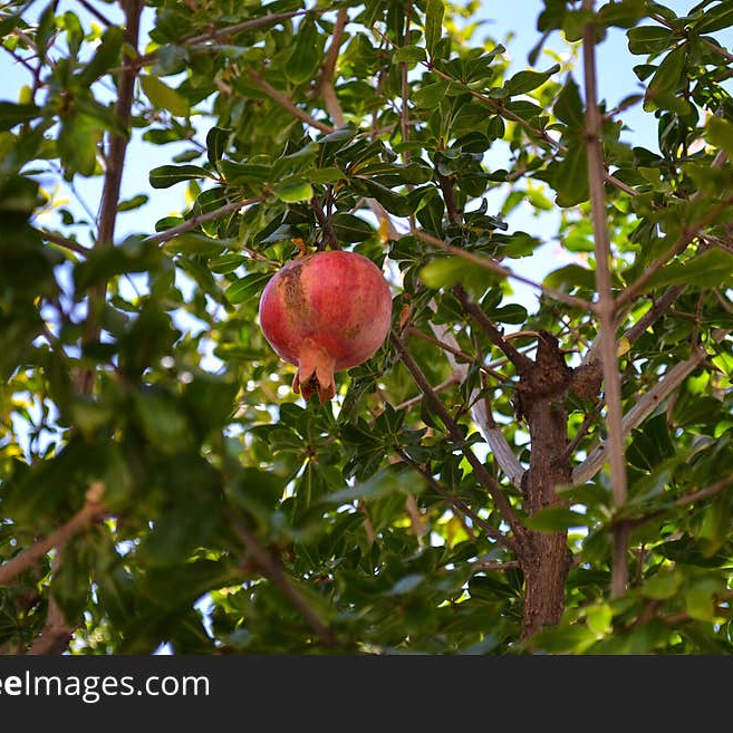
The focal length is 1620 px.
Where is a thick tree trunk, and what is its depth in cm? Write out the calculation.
Location: (546, 484)
Opposite edges: (543, 627), (548, 335)
Size in the image = √((548 - 543)² + (627 - 335)²) = 292 px
True size ≈ 23.1 cm
Depth = focal length · true size / size in the image = 1620 · 23.1 / 292 = 128.2 cm
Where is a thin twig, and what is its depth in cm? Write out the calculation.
Location: (457, 437)
Opposite edges: (391, 333), (520, 533)
Size in the image = √((520 - 391)² + (533 - 333)²) = 238 px
True size ≈ 19.4 cm
Depth = focal length · true size / size in the image = 1620 · 19.4 / 238 = 132.1 cm
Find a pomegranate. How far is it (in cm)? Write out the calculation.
Location: (326, 316)
Opposite edges: (295, 392), (353, 252)
Size in the image = √((353 - 295)² + (392 - 252)²) = 152 px
True size ≈ 11.0 cm
Depth = focal length · true size / size in the image = 1620 · 11.0 / 152 = 117.2 cm
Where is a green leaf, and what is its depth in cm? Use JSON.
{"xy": [698, 271], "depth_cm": 97.4}
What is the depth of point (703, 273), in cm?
97.4
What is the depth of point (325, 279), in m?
1.161
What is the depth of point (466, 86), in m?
1.308
